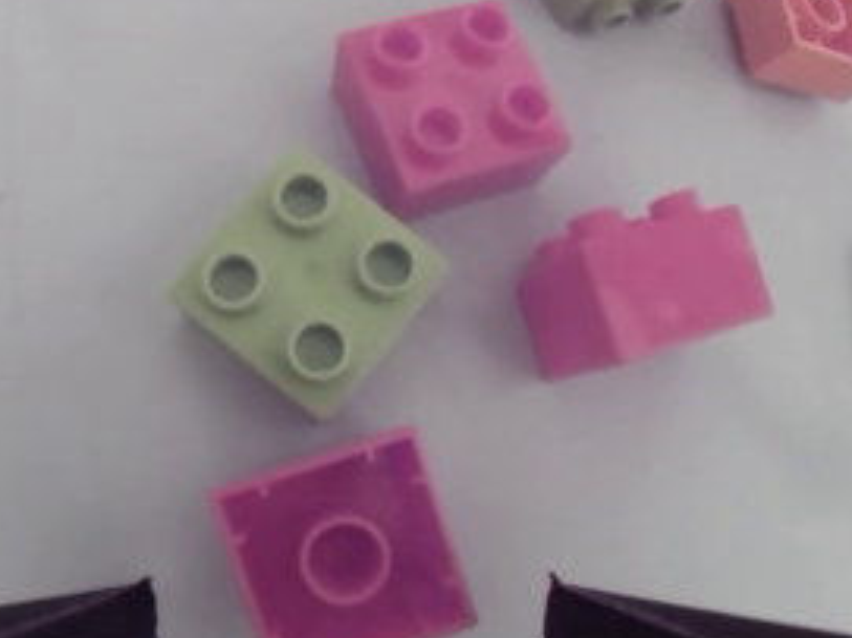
How far off is the lime brick @ 306,281 from whoever took this picture? Maybe 10.4 centimeters.
Planning a pinch grasp: is the lime brick @ 306,281 narrower than the 2 centimeters finger gap? No.
depth from camera for the pink brick @ 341,551 About 10.4 centimeters.
